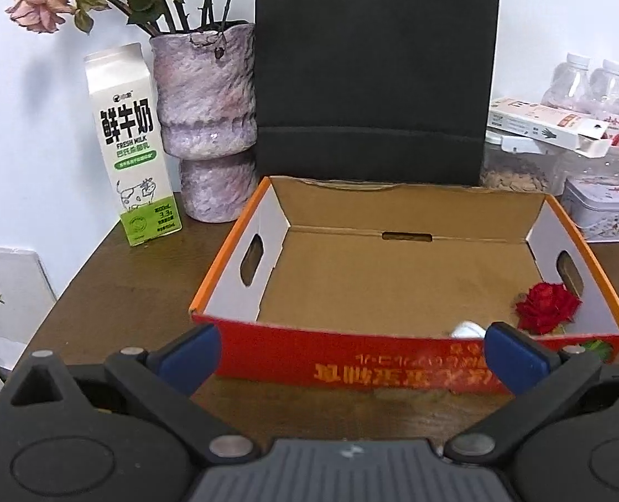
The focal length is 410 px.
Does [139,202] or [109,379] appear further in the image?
[139,202]

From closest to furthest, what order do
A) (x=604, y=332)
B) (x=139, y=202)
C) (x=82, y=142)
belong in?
(x=604, y=332) → (x=139, y=202) → (x=82, y=142)

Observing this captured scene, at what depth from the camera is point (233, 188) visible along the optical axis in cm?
50.1

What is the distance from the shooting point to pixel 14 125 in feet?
1.946

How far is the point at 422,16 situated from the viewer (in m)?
0.351

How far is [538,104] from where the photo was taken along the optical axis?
487 mm

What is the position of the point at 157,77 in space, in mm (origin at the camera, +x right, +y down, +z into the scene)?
(-177, -192, 416)

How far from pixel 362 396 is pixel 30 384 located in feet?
0.854

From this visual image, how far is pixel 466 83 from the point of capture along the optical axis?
1.249ft

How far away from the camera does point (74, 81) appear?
541 millimetres

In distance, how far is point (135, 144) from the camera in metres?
0.426

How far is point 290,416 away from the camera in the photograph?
29.0cm

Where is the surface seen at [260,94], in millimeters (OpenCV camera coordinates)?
(-56, -168, 422)

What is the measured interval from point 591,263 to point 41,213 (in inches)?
34.88

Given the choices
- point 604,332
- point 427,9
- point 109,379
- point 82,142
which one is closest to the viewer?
point 109,379

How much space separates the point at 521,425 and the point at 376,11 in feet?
1.317

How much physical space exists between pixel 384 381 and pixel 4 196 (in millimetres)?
827

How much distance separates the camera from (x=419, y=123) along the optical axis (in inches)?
16.43

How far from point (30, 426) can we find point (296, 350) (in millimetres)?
230

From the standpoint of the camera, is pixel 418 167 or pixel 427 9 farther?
pixel 418 167

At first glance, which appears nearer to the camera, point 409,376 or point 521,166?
point 409,376

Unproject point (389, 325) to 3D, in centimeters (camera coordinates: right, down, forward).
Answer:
(7.1, 6.8, 36.6)

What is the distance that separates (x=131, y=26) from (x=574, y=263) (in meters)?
0.628
